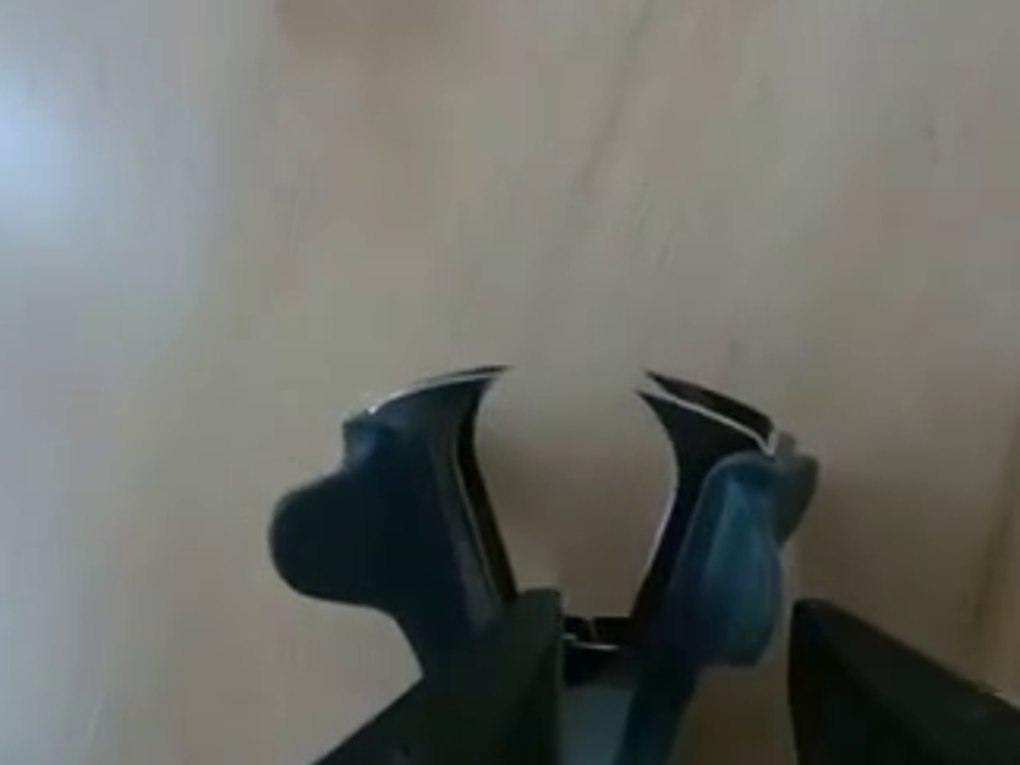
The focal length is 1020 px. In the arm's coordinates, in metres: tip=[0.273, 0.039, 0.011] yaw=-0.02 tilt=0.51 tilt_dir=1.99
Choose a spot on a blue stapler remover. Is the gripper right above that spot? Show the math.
Blue stapler remover: at (738, 561)
Spot straight below the gripper: (679, 640)
Error right in the image: about 0.006 m
Error up in the image: about 0.008 m
Image right, in the arm's axes = (cos(yaw), sin(yaw)) = (cos(-0.02), sin(-0.02)) = (1.000, -0.020)
Image up, in the arm's axes = (-sin(yaw), cos(yaw)) = (0.020, 1.000)
Move = error right * image right + error up * image up = 0.006 * (1.000, -0.020) + 0.008 * (0.020, 1.000) = (0.006, 0.008) m
New position = tip + move = (0.273, 0.039) + (0.006, 0.008) = (0.279, 0.047) m
Length of the move = sqrt(0.006^2 + 0.008^2) = 0.010 m
Lined up (within 0.02 m)? 0.010 < 0.02, so yes
